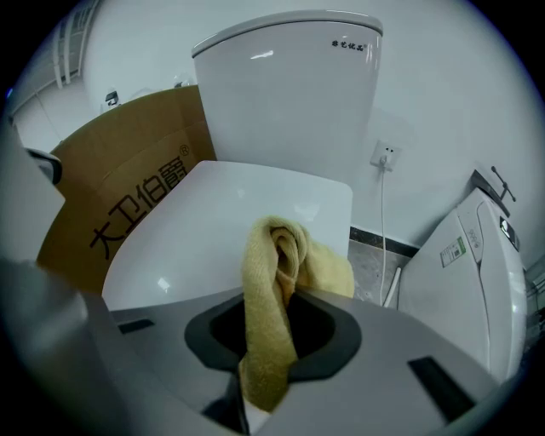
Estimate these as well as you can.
Question: please estimate depth for the spot at (209,261)
Answer: 15.2 cm

Question: Of the spot at (352,205) and the spot at (244,112), which is a longer way from the camera?
Answer: the spot at (352,205)

Question: Quick check: how far is the spot at (289,133) from the spot at (244,112)?
Answer: 10.4 cm

Question: Between the spot at (209,261) and the spot at (163,261), what's the distance?
Answer: 8.3 cm

Question: How far does the spot at (163,261) lie from the point of view of this shot?
Answer: 15.6 cm

Question: Tell me which of the spot at (257,290) and the spot at (289,133) is more distant from the lens.
Answer: the spot at (289,133)

Question: How far is the spot at (279,272) from where the picture was taken?
Answer: 8.8 cm

Question: Using depth, how far is the spot at (279,272) from the spot at (257,290)?
Answer: 2.3 cm

